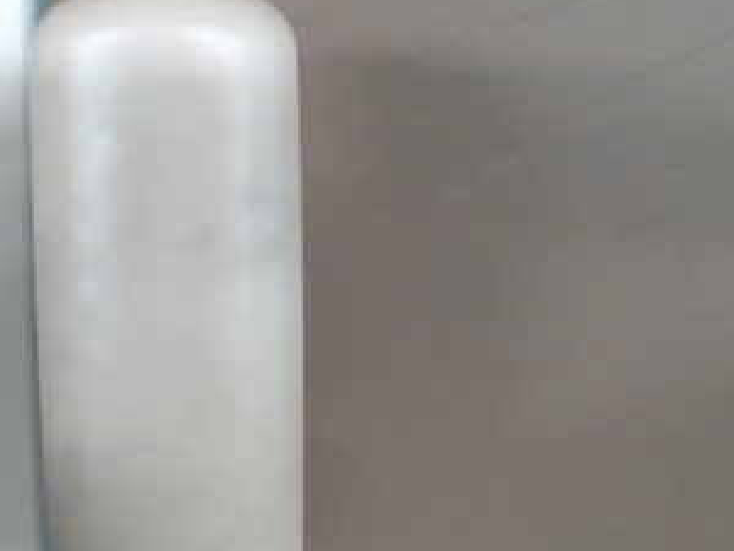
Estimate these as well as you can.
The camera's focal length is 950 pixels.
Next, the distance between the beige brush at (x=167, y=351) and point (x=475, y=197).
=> 12.7 cm
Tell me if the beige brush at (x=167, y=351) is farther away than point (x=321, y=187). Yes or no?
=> No
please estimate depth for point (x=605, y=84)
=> 23.6 cm
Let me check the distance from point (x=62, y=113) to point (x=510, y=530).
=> 17.9 cm
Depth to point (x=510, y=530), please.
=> 26.0 cm
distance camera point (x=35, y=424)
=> 24.2 cm
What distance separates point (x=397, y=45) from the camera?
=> 23.2 cm
